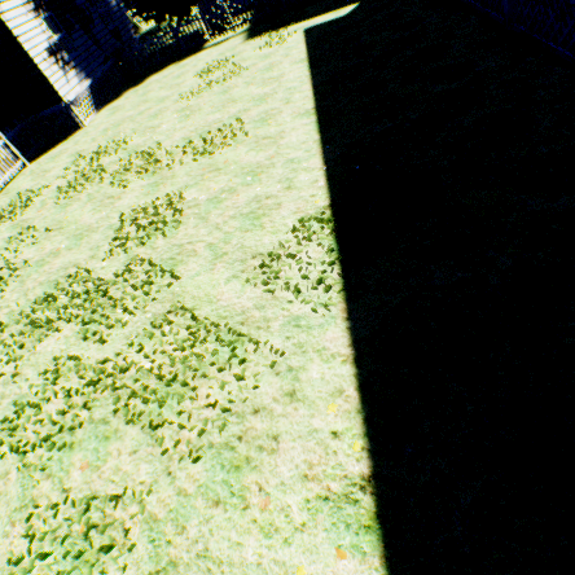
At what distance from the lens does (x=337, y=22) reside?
44.1 ft

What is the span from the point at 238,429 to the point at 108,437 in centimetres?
165

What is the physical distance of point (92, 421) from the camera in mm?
5081

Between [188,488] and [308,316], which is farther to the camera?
[308,316]

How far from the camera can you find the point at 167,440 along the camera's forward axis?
444 cm

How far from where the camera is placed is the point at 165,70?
1855 centimetres

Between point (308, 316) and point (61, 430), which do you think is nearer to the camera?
point (308, 316)

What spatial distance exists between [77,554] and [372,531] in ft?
8.81

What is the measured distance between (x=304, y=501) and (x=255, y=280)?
2957mm

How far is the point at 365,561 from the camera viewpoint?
3000mm

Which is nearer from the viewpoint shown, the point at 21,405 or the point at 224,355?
the point at 224,355

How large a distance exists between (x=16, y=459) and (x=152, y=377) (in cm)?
178

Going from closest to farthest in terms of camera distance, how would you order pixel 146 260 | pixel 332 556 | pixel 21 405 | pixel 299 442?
pixel 332 556 < pixel 299 442 < pixel 21 405 < pixel 146 260

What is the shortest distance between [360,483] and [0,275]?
9.07 meters

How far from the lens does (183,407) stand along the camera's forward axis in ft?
15.2

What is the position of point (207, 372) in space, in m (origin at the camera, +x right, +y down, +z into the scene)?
(-0.90, 0.97, 4.88)

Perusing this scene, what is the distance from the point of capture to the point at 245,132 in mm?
9421

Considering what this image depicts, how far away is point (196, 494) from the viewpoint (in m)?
3.90

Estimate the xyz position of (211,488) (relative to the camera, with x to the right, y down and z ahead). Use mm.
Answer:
(-673, 1810, 3873)

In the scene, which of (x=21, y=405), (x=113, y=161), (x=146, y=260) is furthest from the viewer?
(x=113, y=161)

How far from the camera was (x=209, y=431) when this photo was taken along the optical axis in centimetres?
428

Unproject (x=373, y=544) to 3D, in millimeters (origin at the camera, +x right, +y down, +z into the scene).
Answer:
(630, 1858, 3049)

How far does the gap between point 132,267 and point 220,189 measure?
2.19 metres
